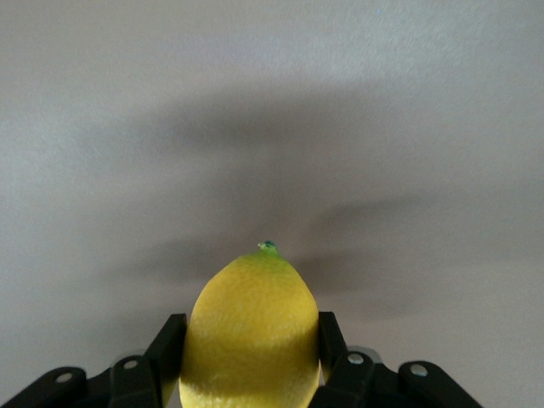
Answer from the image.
Depth reading at the spot at column 442, row 278, in mm? Reply in plain English.
Answer:
From the viewpoint of this photo, the spot at column 442, row 278 is 196 millimeters away.
the depth at the lemon at column 251, row 336, in mm? Reply in plain English.
Answer:
Along the camera's viewing axis, the lemon at column 251, row 336 is 125 millimeters out.
What's the distance to the spot at column 269, row 242 from the camera position, in mm? Reply in plain English.
Answer:
The spot at column 269, row 242 sits 170 millimeters from the camera.
I'm checking: the spot at column 121, row 359 further than 59 millimeters from the camera? Yes or no?
Answer:
yes
I'm wondering how far the spot at column 155, row 356 is from the lemon at column 251, row 336. (Unit: mm) Reply in plain English.
Answer:
The lemon at column 251, row 336 and the spot at column 155, row 356 sit about 35 millimeters from each other.
How far does the camera sit from the spot at column 84, row 277, in mm? Reply in plain English.
Answer:
The spot at column 84, row 277 sits 231 millimeters from the camera.
distance camera the spot at column 155, row 356
(Unit: mm) Reply in plain English.
Answer:
The camera's distance to the spot at column 155, row 356 comes out to 118 millimeters.
